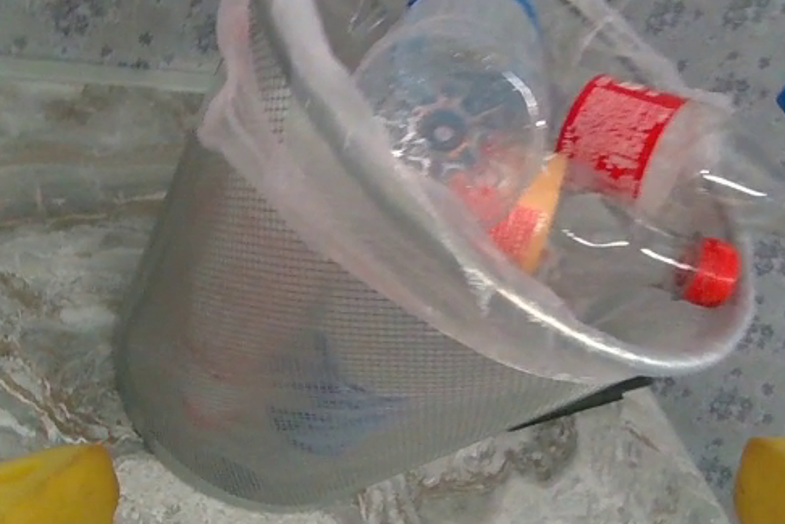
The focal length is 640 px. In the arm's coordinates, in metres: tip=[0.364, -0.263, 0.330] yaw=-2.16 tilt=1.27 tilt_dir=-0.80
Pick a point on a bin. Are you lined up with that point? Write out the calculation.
Bin: at (291, 367)
Where the gripper would land if it went straight down: below the image
Error right in the image ≈ 0.032 m
Error up in the image ≈ 0.105 m
Image right, in the arm's axes = (cos(yaw), sin(yaw)) = (cos(-2.16), sin(-2.16)) = (-0.556, -0.831)
Image up, in the arm's axes = (-sin(yaw), cos(yaw)) = (0.831, -0.556)
Move = error right · image right + error up · image up = 0.032 · (-0.556, -0.831) + 0.105 · (0.831, -0.556) = (0.069, -0.085) m
Goal = tip + move = (0.364, -0.263) + (0.069, -0.085) = (0.433, -0.348) m
Distance to move = √(0.069² + (-0.085)²) = 0.109 m
Lined up (within 0.02 m)? 0.109 ≥ 0.02, so no
